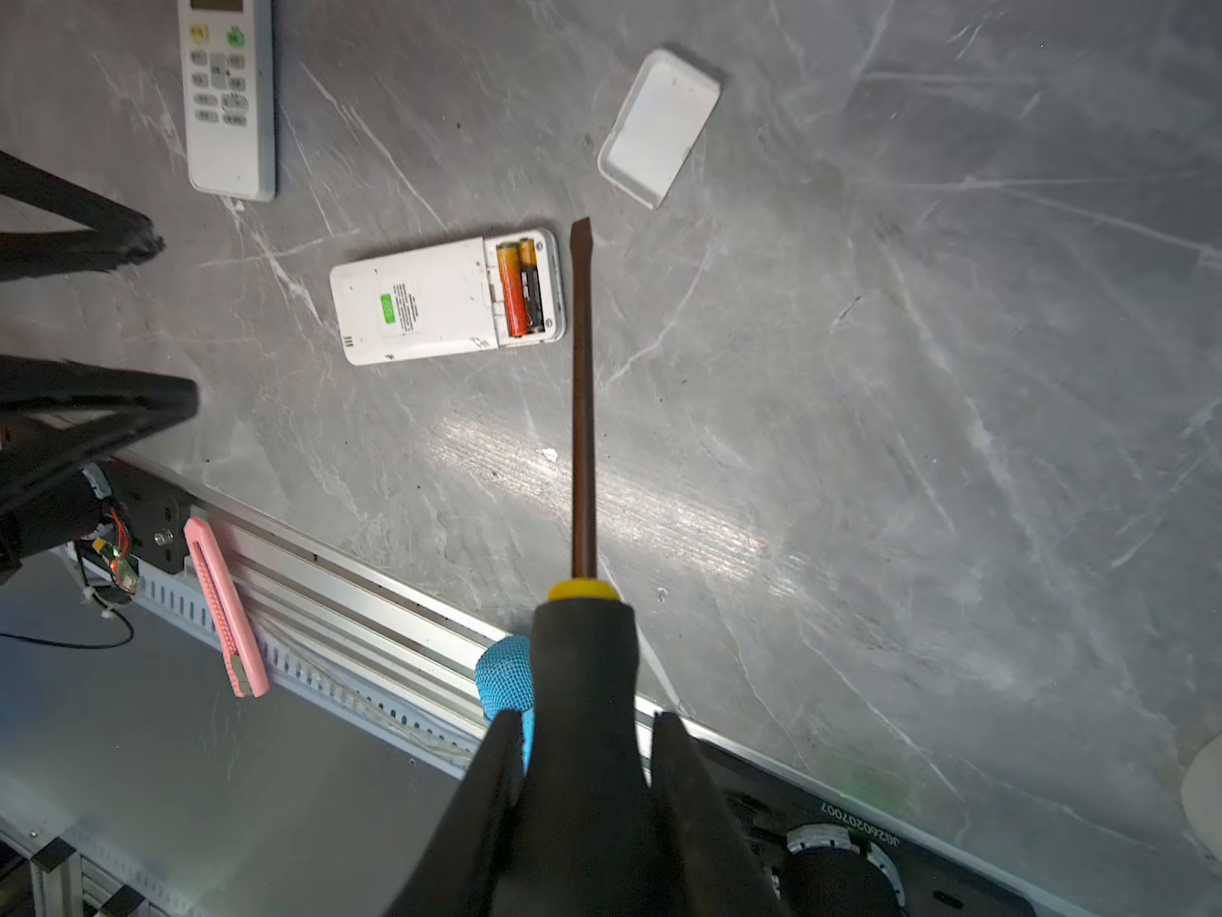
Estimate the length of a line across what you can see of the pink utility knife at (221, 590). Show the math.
Real span ≈ 14.0 cm
Edge pixels: (198, 519), (255, 696)
Apparent span = √((255 - 198)² + (696 - 519)²) = 186 px
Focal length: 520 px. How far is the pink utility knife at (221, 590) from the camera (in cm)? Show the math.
Depth = focal length × real span / apparent span = 520 × 14.0 / 186 = 39.1 cm
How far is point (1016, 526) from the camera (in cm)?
24.4
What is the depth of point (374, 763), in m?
0.41
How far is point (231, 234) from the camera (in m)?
0.34
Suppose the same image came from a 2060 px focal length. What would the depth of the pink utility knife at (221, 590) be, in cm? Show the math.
Depth = focal length × real span / apparent span = 2060 × 14.0 / 186 = 155.1 cm
